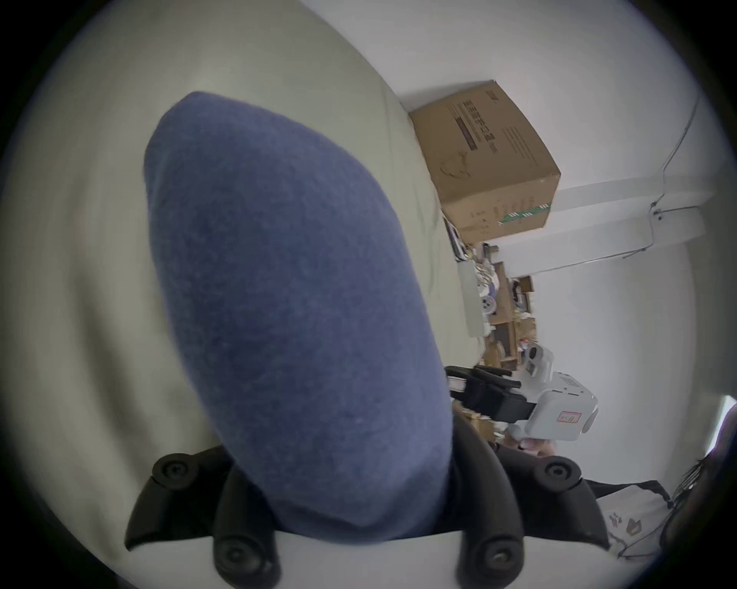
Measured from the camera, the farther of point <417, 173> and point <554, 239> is point <554, 239>.
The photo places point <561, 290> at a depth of 2025 mm.
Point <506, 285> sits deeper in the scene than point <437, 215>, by 939 mm.
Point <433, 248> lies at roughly 496 mm from the camera.
